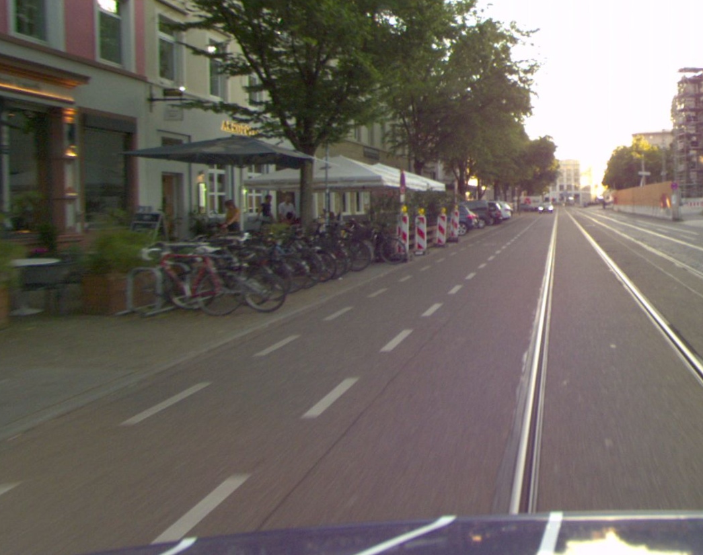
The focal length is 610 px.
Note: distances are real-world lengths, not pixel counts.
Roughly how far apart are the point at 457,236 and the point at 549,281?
12971 mm

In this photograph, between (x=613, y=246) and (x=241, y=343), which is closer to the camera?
(x=241, y=343)

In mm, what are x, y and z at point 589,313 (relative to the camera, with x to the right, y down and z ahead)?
(3374, 573, 8329)

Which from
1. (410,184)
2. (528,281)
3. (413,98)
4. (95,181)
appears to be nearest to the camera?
(528,281)

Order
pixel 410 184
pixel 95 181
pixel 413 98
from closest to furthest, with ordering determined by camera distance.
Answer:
pixel 95 181 → pixel 410 184 → pixel 413 98

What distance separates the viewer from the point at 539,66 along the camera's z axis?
90.0 feet

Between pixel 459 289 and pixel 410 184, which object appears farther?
pixel 410 184

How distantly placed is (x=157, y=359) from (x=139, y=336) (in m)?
1.34

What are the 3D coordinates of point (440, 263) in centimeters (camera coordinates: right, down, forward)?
(254, -36, 1725)

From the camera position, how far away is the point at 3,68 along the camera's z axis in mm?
13745

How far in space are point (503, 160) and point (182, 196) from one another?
29.9 metres

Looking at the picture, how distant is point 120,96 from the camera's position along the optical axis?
17.3 metres

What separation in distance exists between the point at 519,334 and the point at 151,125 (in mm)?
13801

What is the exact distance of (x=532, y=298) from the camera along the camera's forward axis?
10004 mm

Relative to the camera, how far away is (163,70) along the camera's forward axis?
19759mm

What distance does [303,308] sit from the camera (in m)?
11.2

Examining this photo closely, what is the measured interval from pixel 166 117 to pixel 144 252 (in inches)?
336

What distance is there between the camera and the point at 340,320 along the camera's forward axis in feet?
32.4

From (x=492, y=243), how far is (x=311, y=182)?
1000cm

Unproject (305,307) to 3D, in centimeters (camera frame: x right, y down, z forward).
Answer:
(-60, 48, 1131)

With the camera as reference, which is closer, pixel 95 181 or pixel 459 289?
pixel 459 289

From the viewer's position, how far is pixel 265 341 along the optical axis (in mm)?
8995

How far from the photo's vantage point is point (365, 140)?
115ft
